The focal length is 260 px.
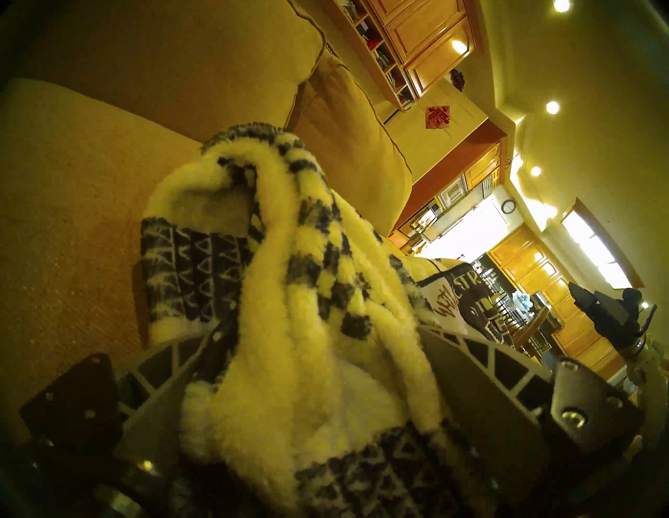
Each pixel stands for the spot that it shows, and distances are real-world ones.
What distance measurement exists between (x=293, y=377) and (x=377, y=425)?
0.033m

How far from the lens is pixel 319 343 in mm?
79

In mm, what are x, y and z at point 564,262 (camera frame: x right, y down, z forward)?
(4767, 53, 4586)

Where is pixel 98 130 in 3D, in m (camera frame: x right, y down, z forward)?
(-0.175, -0.096, 0.149)

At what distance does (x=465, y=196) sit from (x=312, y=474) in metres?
4.760

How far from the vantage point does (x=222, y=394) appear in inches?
2.70

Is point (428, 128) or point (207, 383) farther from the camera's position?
point (428, 128)

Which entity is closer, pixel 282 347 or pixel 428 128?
pixel 282 347

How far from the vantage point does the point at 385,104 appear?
8.307 feet

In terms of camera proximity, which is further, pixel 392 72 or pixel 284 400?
pixel 392 72

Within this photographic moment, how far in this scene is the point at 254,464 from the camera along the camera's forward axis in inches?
2.28

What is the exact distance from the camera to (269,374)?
0.072 meters

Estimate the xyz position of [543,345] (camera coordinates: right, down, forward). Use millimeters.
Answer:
(3419, 1400, 3651)

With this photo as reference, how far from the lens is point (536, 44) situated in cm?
170.7

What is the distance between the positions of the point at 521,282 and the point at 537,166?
2.501m

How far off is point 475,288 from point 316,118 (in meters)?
0.487

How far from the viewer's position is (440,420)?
3.10 inches

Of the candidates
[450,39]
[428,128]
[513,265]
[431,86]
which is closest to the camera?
[450,39]

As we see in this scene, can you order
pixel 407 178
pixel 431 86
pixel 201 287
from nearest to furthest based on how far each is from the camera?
pixel 201 287 < pixel 407 178 < pixel 431 86

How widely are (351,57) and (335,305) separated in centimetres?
253.4

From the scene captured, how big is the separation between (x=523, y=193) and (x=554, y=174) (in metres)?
1.068

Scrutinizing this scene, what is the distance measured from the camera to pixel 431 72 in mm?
2158

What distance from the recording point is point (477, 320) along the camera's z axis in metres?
0.435
